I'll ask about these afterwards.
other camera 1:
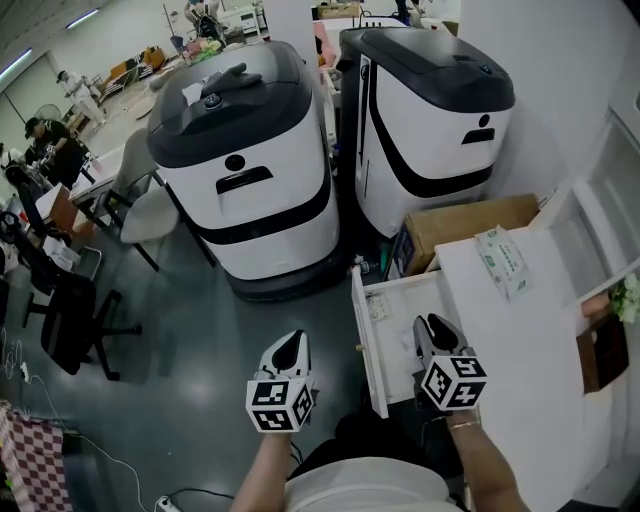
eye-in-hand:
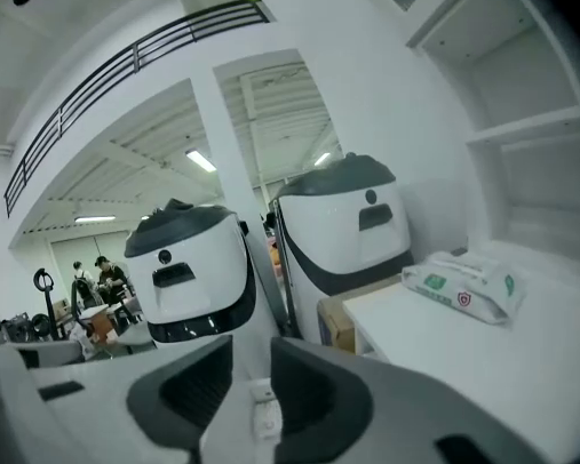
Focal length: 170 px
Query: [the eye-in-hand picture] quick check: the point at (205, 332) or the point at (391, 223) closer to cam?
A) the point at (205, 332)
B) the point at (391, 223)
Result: A) the point at (205, 332)
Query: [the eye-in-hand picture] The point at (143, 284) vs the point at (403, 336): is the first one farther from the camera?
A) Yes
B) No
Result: A) Yes
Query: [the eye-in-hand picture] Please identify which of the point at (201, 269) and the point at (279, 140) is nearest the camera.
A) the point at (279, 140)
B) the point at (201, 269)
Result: B) the point at (201, 269)
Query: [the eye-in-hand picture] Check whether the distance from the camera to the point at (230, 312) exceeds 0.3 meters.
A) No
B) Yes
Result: B) Yes
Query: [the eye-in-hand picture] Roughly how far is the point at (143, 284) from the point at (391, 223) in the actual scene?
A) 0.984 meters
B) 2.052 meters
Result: A) 0.984 meters
